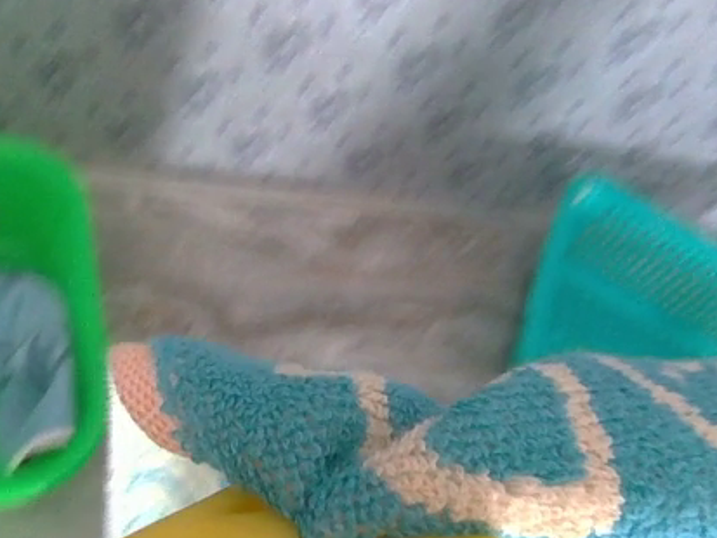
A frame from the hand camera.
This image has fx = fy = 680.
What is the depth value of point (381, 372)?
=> 61.4 centimeters
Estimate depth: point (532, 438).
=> 8.3 centimeters
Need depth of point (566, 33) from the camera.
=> 57.6 centimeters
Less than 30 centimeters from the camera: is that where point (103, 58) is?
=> No
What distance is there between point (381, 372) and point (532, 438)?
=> 53.5 centimeters
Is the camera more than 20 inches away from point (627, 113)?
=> Yes
